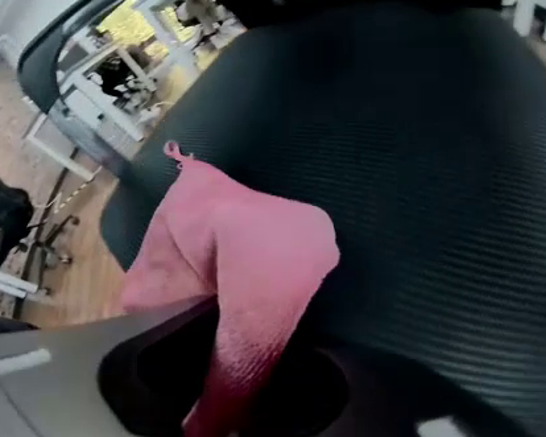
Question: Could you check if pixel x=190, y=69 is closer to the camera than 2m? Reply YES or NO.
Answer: YES

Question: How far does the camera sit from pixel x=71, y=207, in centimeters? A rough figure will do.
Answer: 129

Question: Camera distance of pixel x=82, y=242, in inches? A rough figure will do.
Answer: 39

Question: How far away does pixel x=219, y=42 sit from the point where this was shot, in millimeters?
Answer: 1511

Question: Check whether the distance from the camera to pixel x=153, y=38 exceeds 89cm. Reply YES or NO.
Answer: YES

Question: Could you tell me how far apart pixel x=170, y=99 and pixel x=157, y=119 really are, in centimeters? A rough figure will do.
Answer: 28

